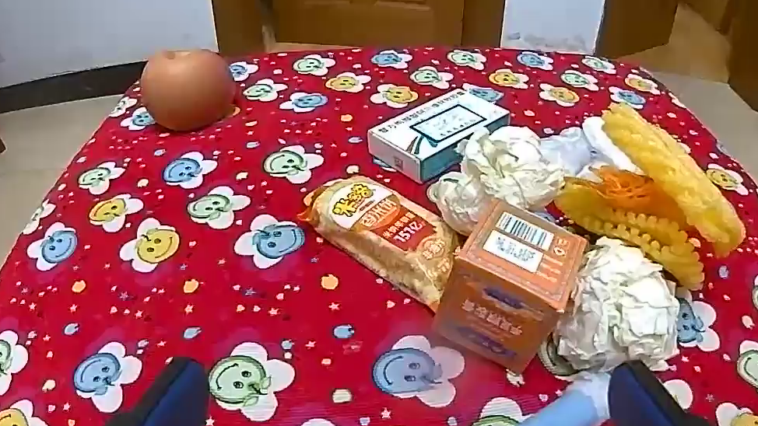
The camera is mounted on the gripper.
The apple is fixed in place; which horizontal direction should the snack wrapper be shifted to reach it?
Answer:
left
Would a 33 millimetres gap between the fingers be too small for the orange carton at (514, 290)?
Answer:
yep
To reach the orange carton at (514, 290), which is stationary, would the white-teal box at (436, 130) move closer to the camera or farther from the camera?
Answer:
closer
